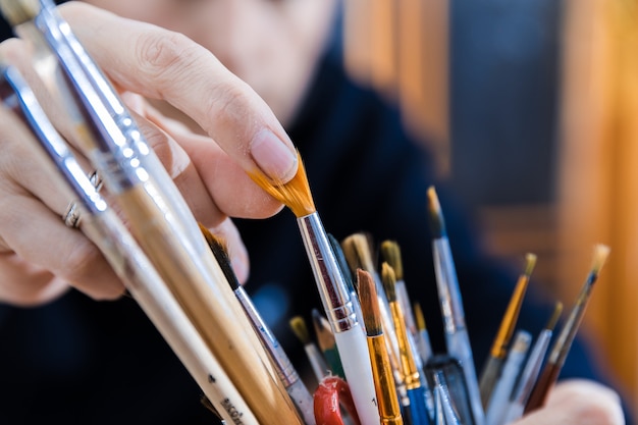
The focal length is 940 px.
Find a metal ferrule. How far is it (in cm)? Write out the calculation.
Pixel: (327, 274)
Edge pixels: (307, 215), (347, 329)
Size in the image = √((347 - 307)² + (329 - 215)²) = 121 px
Physical size ≈ 3.9 cm
Depth = focal length · physical size / size in the image = 940 · 3.9 / 121 = 30.3 cm
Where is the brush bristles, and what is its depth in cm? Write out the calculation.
Pixel: (221, 256)
Edge pixels: (201, 223), (236, 287)
Size in the image = √((236 - 201)² + (287 - 223)²) = 73 px
Physical size ≈ 2.4 cm
Depth = focal length · physical size / size in the image = 940 · 2.4 / 73 = 30.9 cm
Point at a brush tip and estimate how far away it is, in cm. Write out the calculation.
Pixel: (288, 191)
Edge pixels: (249, 171), (316, 210)
Size in the image = √((316 - 249)² + (210 - 171)²) = 78 px
Physical size ≈ 2.5 cm
Depth = focal length · physical size / size in the image = 940 · 2.5 / 78 = 30.1 cm
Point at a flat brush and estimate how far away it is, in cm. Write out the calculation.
Pixel: (568, 333)
Edge pixels: (529, 411), (606, 246)
Size in the image = √((606 - 529)² + (411 - 246)²) = 182 px
Physical size ≈ 6.9 cm
Depth = focal length · physical size / size in the image = 940 · 6.9 / 182 = 35.6 cm
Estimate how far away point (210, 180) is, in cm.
36.0
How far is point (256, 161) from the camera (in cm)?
31.7
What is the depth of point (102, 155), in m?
0.26
